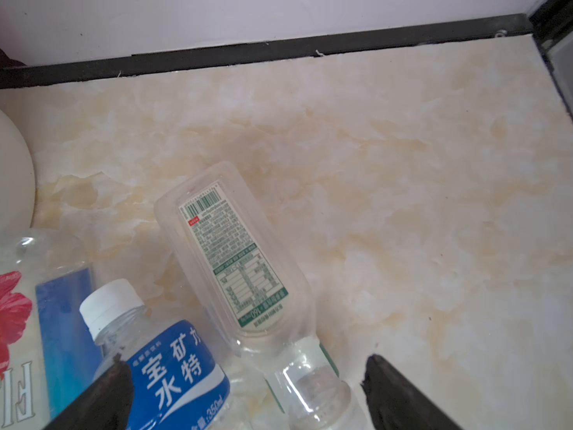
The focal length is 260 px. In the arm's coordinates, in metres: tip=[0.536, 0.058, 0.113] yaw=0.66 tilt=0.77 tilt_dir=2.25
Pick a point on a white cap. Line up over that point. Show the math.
White cap: at (114, 299)
Where the gripper would land: (246, 353)
Gap right in the picture ≈ -0.076 m
Gap up in the picture ≈ 0.026 m
Picture right, in the arm's axes = (cos(yaw), sin(yaw)) = (cos(0.66), sin(0.66)) = (0.790, 0.613)
Picture up, in the arm's axes = (-sin(yaw), cos(yaw)) = (-0.613, 0.790)
Move = gap right × picture right + gap up × picture up = -0.076 × (0.790, 0.613) + 0.026 × (-0.613, 0.790) = (-0.076, -0.026) m
Target = tip + move = (0.536, 0.058) + (-0.076, -0.026) = (0.460, 0.032) m
Length of the move = √((-0.076)² + (-0.026)²) = 0.080 m
Lined up already (within 0.02 m)? 0.080 ≥ 0.02, so no
